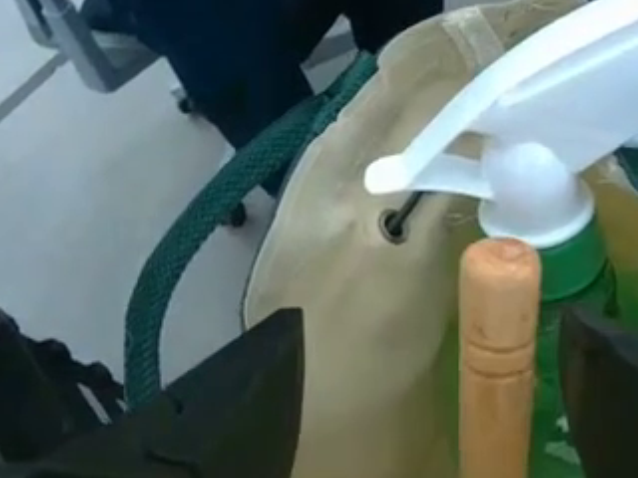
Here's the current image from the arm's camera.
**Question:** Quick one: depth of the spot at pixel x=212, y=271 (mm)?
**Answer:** 1431 mm

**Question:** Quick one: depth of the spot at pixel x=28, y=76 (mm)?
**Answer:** 2032 mm

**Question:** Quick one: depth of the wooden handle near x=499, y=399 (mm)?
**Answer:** 120 mm

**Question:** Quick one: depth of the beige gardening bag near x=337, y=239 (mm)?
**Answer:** 152 mm

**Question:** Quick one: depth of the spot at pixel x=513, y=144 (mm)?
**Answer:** 135 mm

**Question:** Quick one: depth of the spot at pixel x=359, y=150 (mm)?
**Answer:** 159 mm

